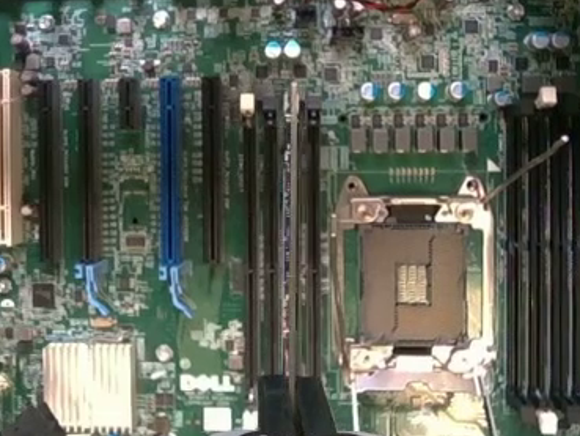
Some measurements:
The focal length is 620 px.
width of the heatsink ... 4.6 cm
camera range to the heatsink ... 30.2 cm
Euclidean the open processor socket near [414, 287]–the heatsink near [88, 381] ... 16.5 cm
